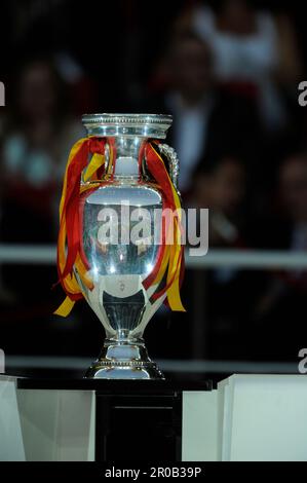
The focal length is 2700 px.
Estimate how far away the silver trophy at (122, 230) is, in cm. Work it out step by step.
Opposite edges: (124, 113), (130, 378)
Actual size ≈ 38.2 cm
Size in the image = √((130 - 124)² + (378 - 113)²) = 265 px
Distance from the camera = focal length × actual size / size in the image = 2700 × 38.2 / 265 = 389.2 cm
